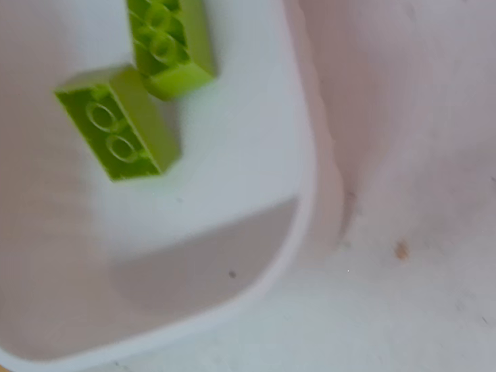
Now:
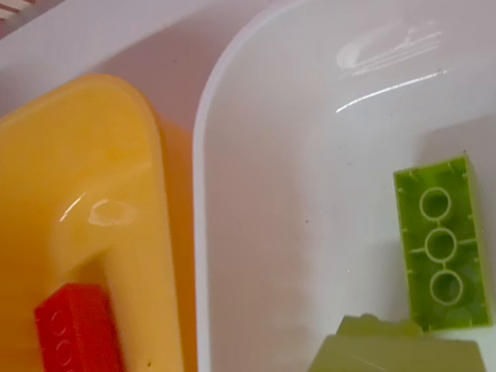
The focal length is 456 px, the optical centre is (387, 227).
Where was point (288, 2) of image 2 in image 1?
out of view
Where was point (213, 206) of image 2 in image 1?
out of view
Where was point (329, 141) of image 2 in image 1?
out of view
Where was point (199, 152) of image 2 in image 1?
out of view
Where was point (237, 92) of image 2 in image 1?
out of view
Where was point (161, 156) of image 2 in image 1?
out of view
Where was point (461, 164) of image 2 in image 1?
out of view
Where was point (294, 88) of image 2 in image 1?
out of view
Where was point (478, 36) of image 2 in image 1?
out of view
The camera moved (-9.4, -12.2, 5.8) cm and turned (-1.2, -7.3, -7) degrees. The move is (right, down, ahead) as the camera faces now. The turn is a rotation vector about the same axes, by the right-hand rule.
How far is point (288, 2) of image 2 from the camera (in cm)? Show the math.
In image 1: out of view, so can't triangulate
Depth ≈ 17.2 cm
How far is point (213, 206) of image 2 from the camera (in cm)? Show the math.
In image 1: out of view, so can't triangulate
Depth ≈ 17.6 cm
